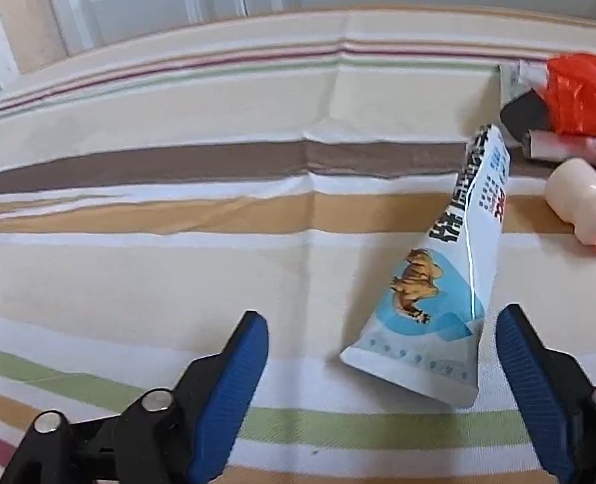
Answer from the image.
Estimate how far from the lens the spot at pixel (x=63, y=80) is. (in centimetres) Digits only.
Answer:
37.3
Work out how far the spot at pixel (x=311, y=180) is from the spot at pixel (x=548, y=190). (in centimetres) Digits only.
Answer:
11.0
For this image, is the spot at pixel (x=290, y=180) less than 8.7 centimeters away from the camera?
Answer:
No.
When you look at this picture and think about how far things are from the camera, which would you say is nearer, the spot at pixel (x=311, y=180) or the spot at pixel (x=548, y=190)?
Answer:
spot at pixel (x=548, y=190)
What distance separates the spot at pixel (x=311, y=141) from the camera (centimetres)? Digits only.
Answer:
21.6
